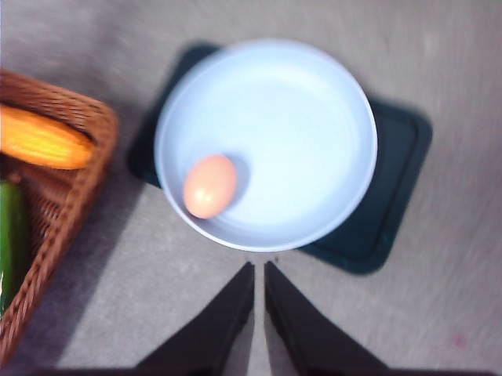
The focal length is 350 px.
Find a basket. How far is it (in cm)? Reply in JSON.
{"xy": [60, 195], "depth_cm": 35.6}
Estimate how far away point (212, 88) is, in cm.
35.7
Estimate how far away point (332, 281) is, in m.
0.312
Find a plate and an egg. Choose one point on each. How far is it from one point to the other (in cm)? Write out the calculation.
Plate: at (274, 105), depth: about 35.4 cm
Egg: at (209, 186), depth: about 30.2 cm
Offset in the image plane: about 9.9 cm
Depth offset = 35.4 - 30.2 = 5.2 cm
Distance = sqrt(offset in the image plane^2 + depth offset^2) = sqrt(9.9^2 + 5.2^2) = 11.2 cm
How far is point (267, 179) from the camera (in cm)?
33.7
